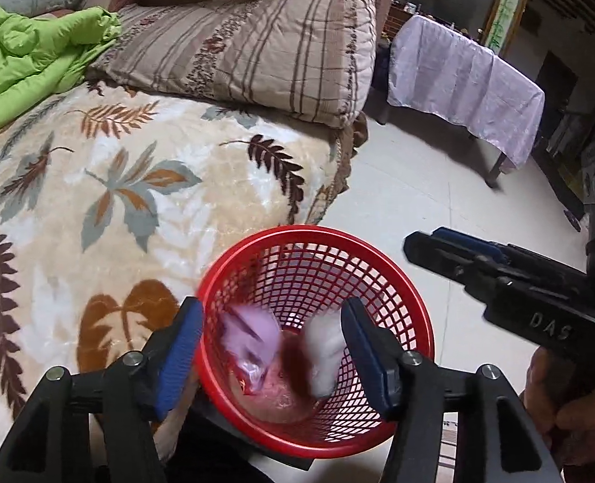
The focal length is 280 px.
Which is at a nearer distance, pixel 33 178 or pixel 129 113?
pixel 33 178

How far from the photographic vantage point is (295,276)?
29.8 cm

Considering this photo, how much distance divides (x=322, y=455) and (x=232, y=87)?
0.474 meters

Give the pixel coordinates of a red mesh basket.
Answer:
(366, 249)

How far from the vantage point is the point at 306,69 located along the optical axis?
0.366 meters

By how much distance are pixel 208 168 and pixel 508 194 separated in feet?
7.001

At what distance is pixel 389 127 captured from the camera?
1667 mm

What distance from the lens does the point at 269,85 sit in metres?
0.379

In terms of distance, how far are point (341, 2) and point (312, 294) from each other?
47.5 centimetres

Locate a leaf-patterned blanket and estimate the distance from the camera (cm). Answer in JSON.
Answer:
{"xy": [101, 208], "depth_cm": 23.8}

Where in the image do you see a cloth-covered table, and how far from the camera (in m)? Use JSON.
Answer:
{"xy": [464, 84], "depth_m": 1.505}

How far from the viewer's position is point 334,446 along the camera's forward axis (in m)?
0.152

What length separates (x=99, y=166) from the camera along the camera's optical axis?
0.276 metres

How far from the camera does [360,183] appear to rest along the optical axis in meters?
1.166

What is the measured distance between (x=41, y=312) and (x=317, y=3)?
23.06 inches

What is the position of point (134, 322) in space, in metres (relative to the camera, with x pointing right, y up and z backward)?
(-0.126, -0.065, -0.188)

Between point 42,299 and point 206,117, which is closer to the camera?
point 42,299

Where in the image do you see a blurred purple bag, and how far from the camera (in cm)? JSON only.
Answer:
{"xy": [250, 337], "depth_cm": 26.0}

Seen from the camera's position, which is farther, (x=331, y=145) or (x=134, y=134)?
(x=331, y=145)

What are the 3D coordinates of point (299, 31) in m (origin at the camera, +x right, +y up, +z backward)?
(0.011, 0.346, -0.371)

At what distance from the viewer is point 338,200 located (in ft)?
3.443
